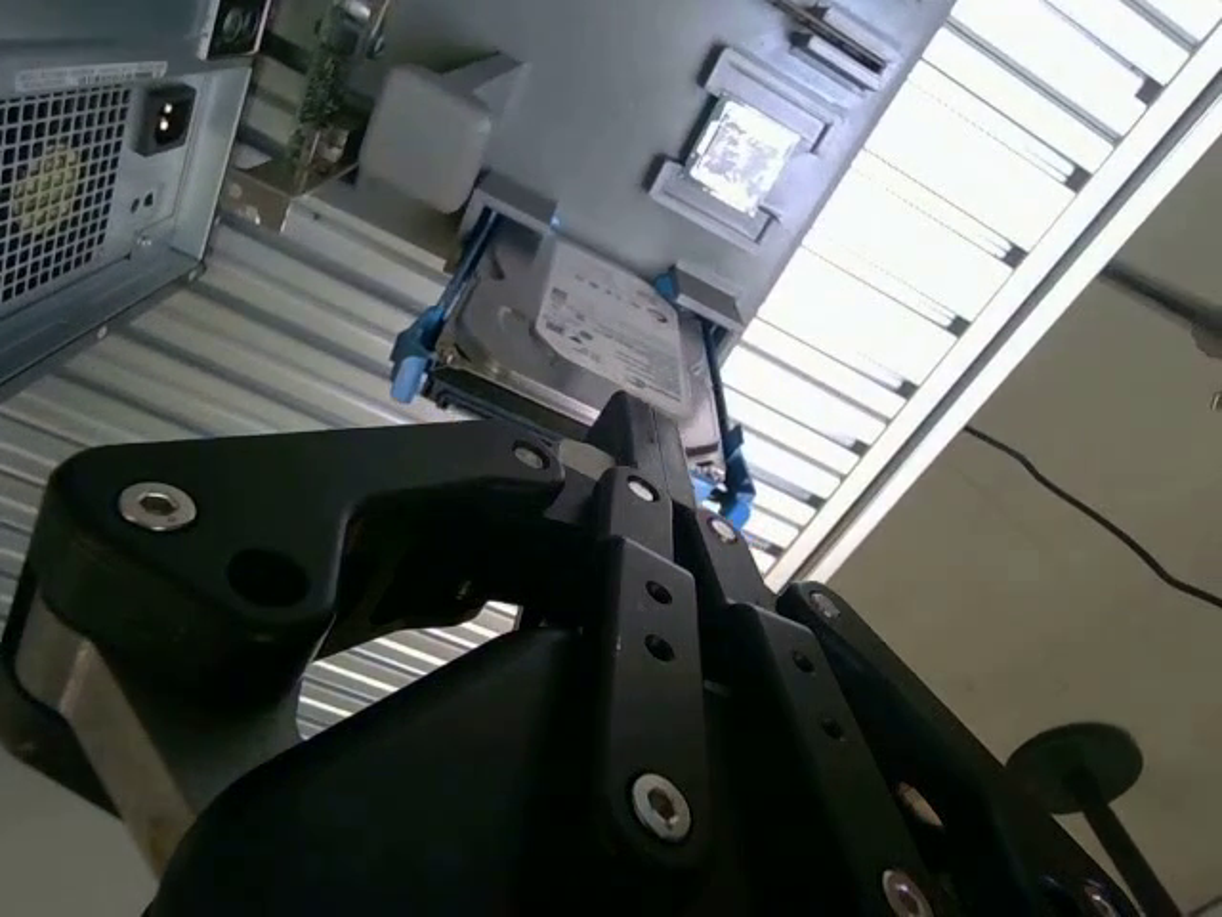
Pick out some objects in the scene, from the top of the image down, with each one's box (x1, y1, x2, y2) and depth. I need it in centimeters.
1. gray power supply: [0, 0, 267, 394]; 26.1 cm
2. blue drive bracket: [391, 208, 502, 403]; 20.5 cm
3. silver hard drive: [426, 225, 722, 466]; 25.8 cm
4. blue drive bracket: [653, 271, 756, 529]; 23.4 cm
5. black round stand: [1006, 724, 1182, 917]; 180.4 cm

